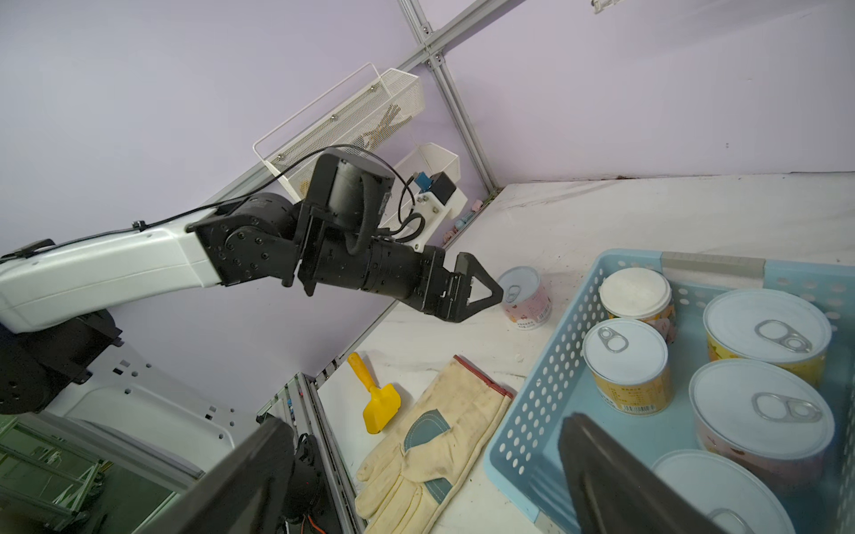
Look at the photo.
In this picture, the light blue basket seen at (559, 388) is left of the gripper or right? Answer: Going by the photo, right.
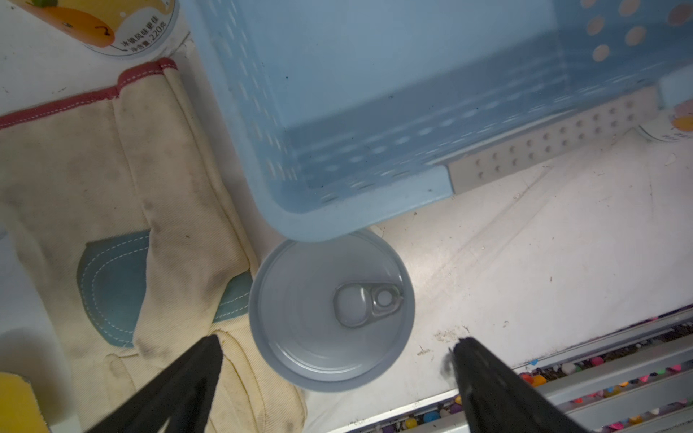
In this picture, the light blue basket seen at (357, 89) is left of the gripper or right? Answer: Going by the photo, right.
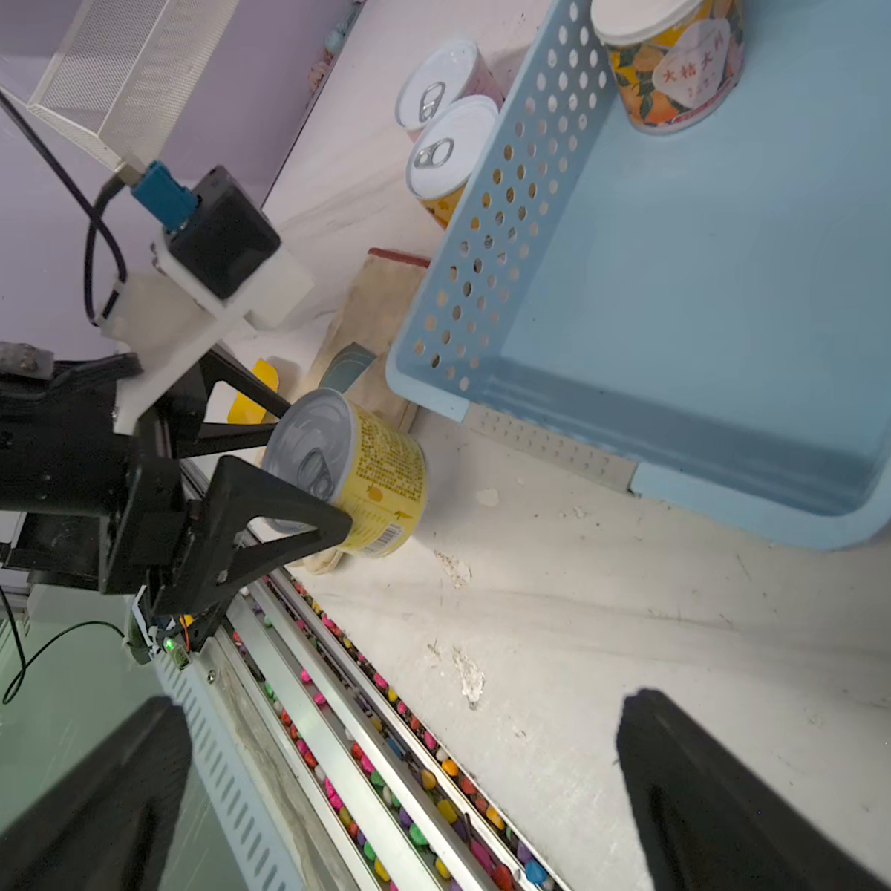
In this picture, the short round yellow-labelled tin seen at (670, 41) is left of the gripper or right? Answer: Going by the photo, right.
